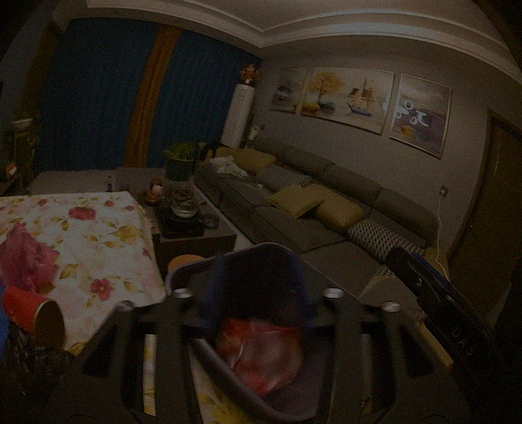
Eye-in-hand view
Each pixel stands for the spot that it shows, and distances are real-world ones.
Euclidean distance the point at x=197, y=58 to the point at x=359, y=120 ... 2.61m
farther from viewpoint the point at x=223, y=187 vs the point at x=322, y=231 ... the point at x=223, y=187
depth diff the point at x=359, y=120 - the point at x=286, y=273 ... 1.51m
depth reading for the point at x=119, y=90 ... 1.97m
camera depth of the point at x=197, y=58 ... 2.41m
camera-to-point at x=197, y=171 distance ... 2.68m
